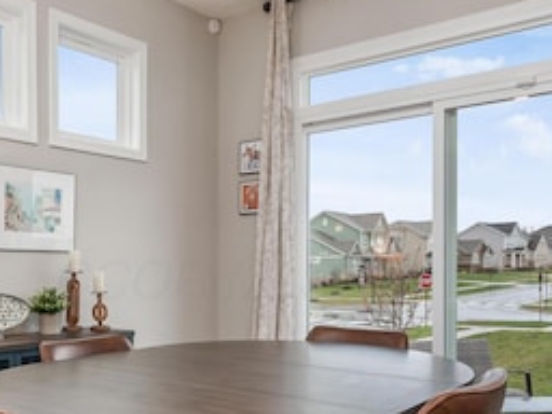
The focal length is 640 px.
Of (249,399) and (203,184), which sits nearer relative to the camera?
(249,399)

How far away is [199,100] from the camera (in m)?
4.55

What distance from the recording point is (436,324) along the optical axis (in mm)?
3756

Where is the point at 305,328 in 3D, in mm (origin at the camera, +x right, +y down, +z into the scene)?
(176, 822, 4256)

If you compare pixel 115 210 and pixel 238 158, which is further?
pixel 238 158

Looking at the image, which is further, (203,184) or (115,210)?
(203,184)

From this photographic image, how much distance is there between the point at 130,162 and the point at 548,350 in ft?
8.52

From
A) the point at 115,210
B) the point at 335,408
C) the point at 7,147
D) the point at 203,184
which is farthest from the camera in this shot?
the point at 203,184

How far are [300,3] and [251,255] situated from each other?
1.68m

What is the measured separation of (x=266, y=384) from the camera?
1.75 meters

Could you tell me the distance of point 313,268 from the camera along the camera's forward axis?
4.34 m

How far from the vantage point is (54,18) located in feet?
11.5

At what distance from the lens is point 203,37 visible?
4.64 m

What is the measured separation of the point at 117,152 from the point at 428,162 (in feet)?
5.99

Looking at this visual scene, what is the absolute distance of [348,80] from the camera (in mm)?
4262

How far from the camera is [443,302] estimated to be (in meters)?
3.77

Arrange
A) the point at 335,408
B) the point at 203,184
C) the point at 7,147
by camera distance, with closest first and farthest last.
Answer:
the point at 335,408 → the point at 7,147 → the point at 203,184

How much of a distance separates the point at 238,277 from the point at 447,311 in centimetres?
142

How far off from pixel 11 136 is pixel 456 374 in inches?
95.2

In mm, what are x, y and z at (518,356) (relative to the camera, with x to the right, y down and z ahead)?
(1305, 840, 3648)

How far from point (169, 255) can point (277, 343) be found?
172 centimetres

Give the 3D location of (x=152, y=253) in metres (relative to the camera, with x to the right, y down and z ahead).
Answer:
(-0.81, 0.31, 4.05)

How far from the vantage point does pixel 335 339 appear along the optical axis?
2.85 meters
